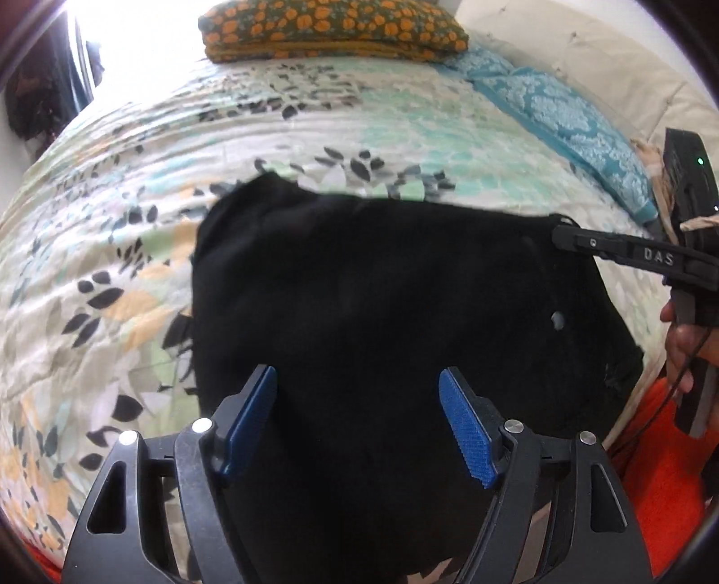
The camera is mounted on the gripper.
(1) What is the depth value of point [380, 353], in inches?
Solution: 5.8 in
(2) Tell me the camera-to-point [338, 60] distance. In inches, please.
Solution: 25.5 in
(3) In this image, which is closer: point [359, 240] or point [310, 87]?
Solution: point [359, 240]
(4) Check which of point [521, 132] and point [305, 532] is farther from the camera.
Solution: point [521, 132]
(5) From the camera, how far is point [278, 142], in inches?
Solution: 12.6 in
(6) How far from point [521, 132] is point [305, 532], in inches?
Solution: 30.9 in
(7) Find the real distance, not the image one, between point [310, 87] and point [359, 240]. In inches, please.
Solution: 21.5 in
